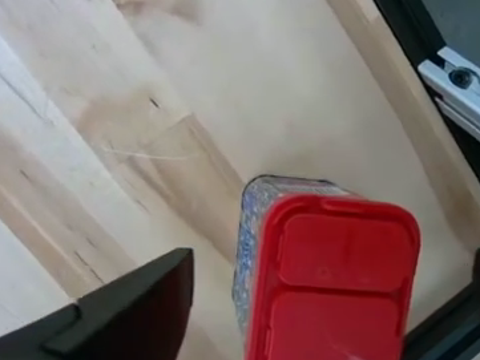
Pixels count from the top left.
Tell me the end-effector-frame translation to the red flip lid at <327, 299>.
left 0.2 cm, down 1.7 cm, forward 0.9 cm
